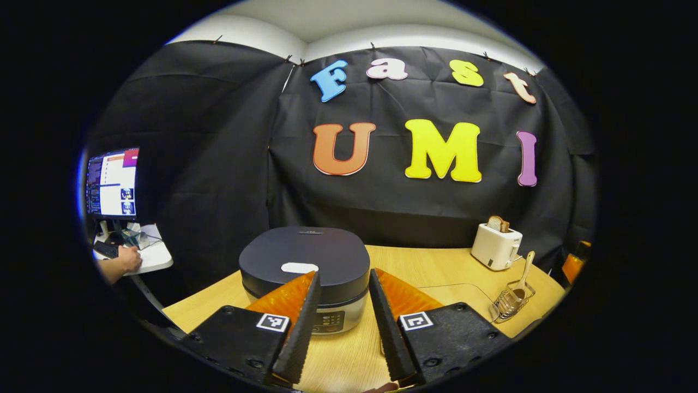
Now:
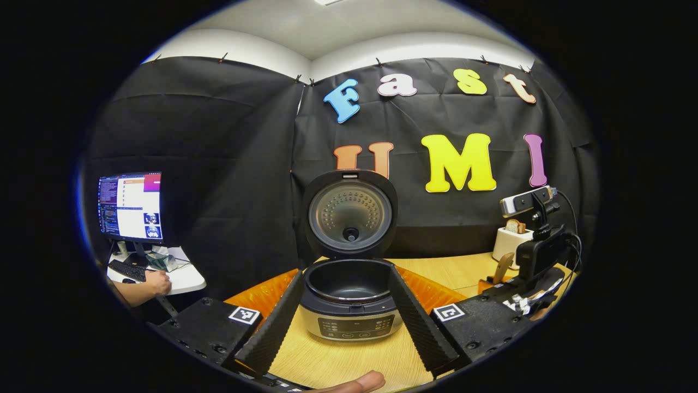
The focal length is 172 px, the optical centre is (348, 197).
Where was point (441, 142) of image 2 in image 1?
[426, 127]
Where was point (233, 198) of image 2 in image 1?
[208, 174]
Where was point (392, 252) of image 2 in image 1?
[365, 238]
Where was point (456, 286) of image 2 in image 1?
[429, 283]
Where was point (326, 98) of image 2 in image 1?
[313, 77]
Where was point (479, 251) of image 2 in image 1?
[456, 246]
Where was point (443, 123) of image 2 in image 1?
[430, 109]
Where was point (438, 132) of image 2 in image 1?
[425, 117]
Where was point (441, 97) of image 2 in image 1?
[433, 84]
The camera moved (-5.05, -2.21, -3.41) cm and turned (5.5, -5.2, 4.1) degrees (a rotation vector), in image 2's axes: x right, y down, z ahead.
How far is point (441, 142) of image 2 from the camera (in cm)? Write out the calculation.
Match in image 1: (426, 127)
Lens distortion: too large to triangulate
Estimated depth ≈ 64.4 cm
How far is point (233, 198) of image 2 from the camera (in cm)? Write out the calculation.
Match in image 1: (208, 174)
Lens distortion: too large to triangulate
Estimated depth ≈ 72.4 cm
